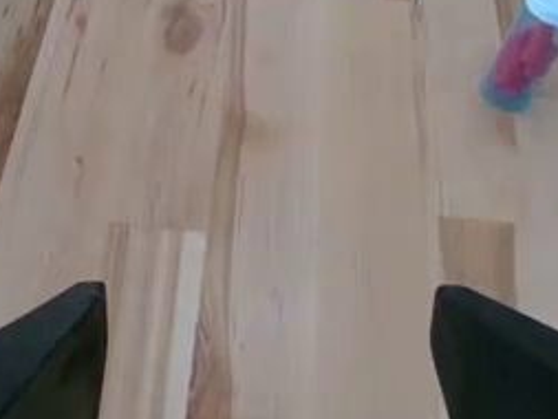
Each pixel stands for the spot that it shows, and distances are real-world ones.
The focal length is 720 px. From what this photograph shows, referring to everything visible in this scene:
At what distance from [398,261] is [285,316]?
0.05 m

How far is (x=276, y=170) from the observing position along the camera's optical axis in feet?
1.00

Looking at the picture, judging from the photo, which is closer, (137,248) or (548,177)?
(137,248)

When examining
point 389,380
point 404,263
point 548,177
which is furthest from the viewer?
point 548,177

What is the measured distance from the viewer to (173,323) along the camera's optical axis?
0.876ft

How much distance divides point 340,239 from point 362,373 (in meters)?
0.06

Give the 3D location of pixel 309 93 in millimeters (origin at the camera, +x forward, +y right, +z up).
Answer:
(329, 13, 53)

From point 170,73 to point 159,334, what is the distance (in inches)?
4.95

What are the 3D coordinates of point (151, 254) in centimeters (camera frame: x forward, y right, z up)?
(28.0, -5.1, -1.8)

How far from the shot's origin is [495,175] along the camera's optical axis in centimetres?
31.7

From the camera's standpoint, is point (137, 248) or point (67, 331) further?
point (137, 248)

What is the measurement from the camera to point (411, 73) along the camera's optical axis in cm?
34.1

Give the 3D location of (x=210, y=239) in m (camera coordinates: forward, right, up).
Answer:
(0.287, -0.028, -0.012)

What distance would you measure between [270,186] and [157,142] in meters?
0.05

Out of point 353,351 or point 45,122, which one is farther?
point 45,122

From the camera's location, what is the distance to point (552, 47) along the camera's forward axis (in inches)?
11.86

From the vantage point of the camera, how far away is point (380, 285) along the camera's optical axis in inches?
11.22

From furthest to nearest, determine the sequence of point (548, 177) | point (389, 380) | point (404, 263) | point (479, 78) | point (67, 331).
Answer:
point (479, 78) → point (548, 177) → point (404, 263) → point (389, 380) → point (67, 331)

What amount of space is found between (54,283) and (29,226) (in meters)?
0.03

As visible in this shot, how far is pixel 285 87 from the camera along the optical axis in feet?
1.08

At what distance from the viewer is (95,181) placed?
0.29 m

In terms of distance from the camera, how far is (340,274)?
0.936 ft

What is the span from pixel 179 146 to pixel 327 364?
0.11 meters
